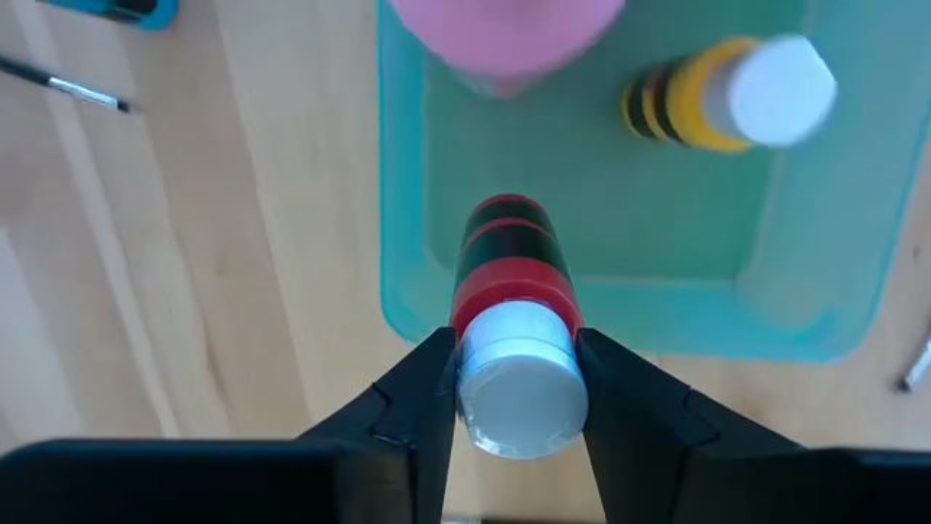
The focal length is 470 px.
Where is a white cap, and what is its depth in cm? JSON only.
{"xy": [521, 392], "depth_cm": 9.0}
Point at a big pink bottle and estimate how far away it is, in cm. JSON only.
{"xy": [505, 41], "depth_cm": 8.7}
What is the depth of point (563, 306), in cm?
11.0
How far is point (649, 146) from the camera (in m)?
0.22
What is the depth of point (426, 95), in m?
0.22
